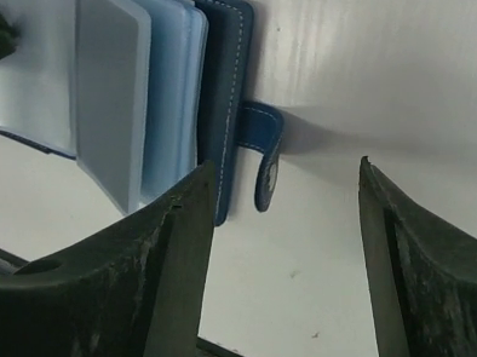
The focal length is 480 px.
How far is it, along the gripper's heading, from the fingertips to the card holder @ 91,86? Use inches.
2.3 in
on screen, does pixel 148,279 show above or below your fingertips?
below
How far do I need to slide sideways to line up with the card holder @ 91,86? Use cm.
left by 8.5 cm
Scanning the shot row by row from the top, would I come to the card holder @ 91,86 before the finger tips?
yes
